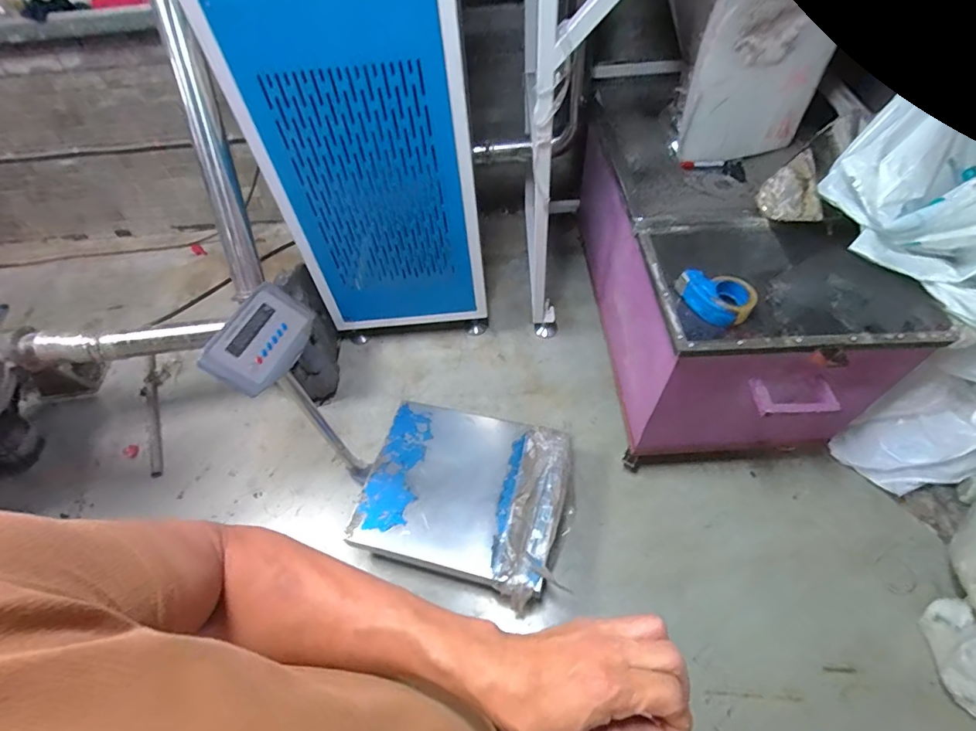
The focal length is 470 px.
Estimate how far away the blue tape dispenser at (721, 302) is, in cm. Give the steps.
Opposite edges: (674, 286), (757, 304)
Actual size: about 19.4 cm
Apparent size = sqrt((757 - 674)^2 + (304 - 286)^2) = 85 px
Depth = focal length * actual size / apparent size = 470 * 19.4 / 85 = 107.3 cm
